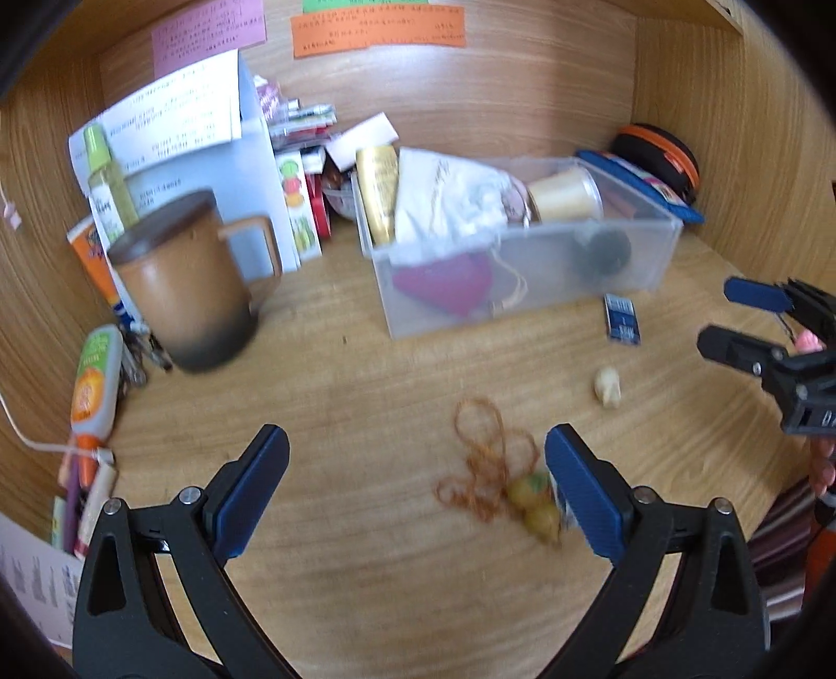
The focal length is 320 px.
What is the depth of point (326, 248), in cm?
31.9
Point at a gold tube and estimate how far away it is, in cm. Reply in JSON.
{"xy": [375, 161], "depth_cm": 24.0}
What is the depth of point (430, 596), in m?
0.108
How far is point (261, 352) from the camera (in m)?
0.218
